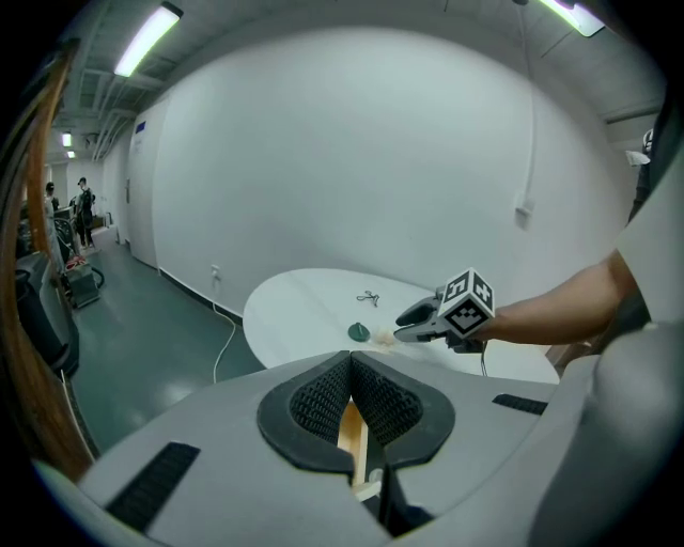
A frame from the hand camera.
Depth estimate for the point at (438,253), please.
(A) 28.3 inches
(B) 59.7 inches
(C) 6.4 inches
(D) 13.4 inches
A
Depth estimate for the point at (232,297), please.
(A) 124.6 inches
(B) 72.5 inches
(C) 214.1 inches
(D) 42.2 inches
D
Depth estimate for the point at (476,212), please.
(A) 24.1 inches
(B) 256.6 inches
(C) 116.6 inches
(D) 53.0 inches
A
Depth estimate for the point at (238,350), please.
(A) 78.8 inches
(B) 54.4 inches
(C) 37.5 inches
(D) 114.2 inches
C
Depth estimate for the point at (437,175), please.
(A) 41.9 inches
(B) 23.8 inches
B
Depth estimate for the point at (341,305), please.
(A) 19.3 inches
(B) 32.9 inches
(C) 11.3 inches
A
